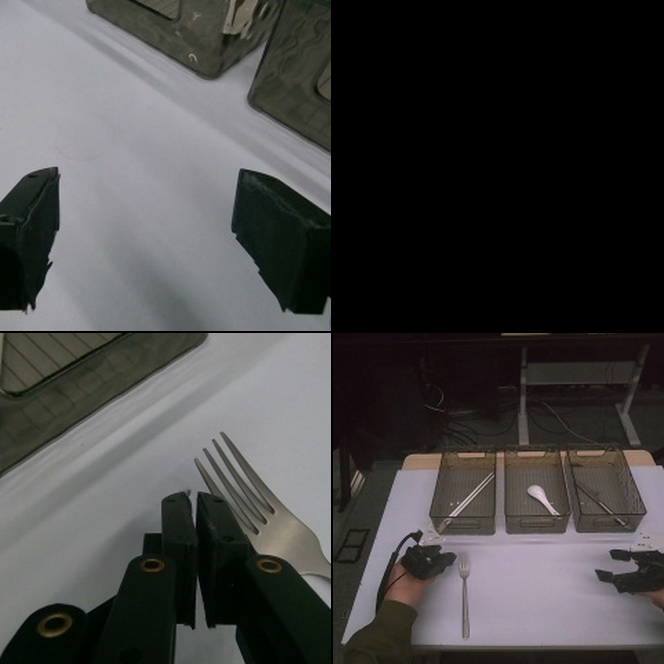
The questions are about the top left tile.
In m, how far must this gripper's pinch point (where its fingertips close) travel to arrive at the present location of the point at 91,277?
0.066

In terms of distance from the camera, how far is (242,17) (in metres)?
0.196

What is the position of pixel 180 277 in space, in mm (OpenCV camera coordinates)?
(6, 55, 149)

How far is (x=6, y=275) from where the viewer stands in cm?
6.4

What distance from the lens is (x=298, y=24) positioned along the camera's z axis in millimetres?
159

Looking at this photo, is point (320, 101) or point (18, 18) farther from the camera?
point (18, 18)

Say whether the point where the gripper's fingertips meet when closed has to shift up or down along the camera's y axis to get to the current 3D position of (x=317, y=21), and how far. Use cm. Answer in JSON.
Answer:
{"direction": "up", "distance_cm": 7.4}

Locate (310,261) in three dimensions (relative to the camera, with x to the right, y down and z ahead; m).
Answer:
(0.032, 0.022, 0.074)

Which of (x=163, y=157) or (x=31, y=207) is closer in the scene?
(x=31, y=207)

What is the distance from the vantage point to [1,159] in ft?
0.590

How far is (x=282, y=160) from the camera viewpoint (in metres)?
0.189

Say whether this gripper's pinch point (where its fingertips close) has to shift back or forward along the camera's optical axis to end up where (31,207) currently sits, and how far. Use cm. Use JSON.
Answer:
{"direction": "back", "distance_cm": 4.1}

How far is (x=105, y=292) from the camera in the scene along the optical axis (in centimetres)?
14.2

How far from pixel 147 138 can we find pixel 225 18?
0.086 meters

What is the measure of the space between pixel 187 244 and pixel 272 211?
80 millimetres

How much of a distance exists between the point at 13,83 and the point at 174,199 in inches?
6.11

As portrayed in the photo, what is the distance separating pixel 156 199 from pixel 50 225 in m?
0.089

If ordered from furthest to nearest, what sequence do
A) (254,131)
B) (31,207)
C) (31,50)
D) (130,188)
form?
(31,50), (254,131), (130,188), (31,207)

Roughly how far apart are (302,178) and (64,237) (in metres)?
0.137

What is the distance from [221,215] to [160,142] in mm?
58

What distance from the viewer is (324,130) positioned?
18.5 cm

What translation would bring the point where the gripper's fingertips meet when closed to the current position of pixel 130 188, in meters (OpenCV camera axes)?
(-0.011, 0.007, 0.062)

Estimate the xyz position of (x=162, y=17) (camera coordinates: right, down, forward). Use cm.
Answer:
(-0.3, -10.5, 21.3)

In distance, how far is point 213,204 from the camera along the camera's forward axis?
171 millimetres

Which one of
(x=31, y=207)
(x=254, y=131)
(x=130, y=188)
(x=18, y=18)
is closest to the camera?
(x=31, y=207)

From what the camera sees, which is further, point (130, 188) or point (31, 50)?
point (31, 50)

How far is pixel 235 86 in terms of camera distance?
0.725 feet
